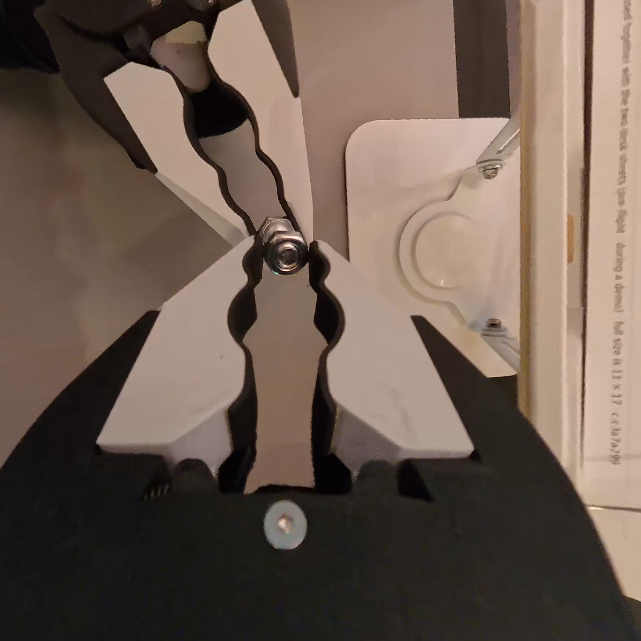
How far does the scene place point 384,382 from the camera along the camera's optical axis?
0.262ft

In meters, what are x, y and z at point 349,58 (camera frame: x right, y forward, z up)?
(0.024, 0.284, 0.224)

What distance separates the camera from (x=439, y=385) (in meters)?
0.080

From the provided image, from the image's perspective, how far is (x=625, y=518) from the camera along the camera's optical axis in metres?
0.158

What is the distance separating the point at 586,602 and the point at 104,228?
320mm

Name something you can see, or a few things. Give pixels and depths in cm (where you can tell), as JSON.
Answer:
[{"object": "board", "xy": [619, 175], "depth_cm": 13.9}, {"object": "nut", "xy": [273, 225]}]

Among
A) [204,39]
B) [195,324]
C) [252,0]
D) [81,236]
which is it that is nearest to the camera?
[195,324]

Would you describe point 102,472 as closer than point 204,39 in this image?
Yes

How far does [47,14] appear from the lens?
0.374 ft

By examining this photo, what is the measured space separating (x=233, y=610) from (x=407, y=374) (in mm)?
52

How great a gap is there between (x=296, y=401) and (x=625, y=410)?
0.218 metres

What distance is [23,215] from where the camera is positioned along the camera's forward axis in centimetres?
25.5

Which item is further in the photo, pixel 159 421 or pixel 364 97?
pixel 364 97

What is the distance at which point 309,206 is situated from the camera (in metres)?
0.158

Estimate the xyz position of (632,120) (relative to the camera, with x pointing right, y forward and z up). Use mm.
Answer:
(112, 135, 74)

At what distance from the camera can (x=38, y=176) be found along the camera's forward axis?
253mm

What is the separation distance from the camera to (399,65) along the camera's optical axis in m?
0.293

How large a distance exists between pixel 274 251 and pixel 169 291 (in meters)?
0.187
